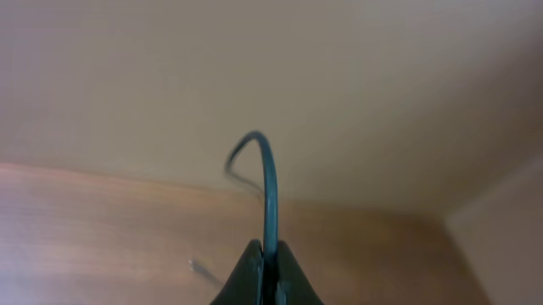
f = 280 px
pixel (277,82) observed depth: 39.4 centimetres
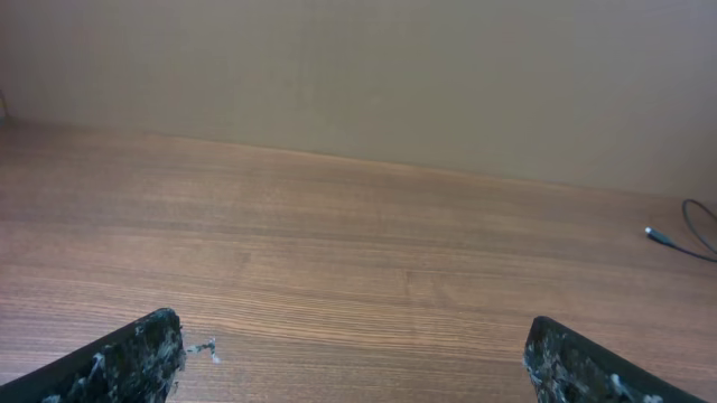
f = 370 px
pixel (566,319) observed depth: 35.4 centimetres
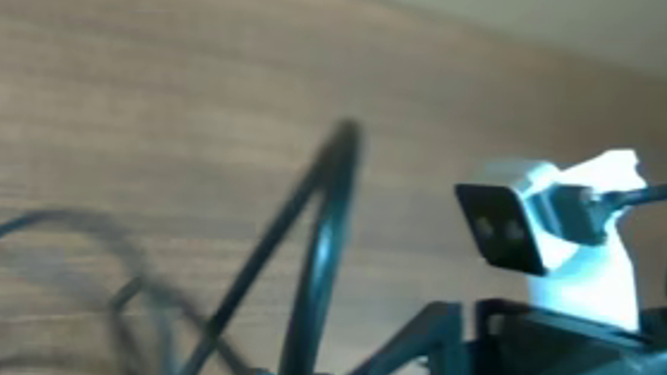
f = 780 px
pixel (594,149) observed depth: 73.8 centimetres
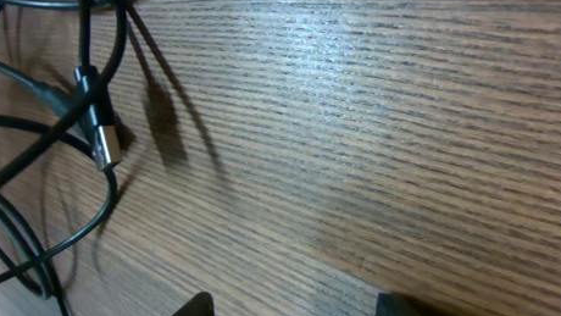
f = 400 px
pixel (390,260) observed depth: 9.4 centimetres
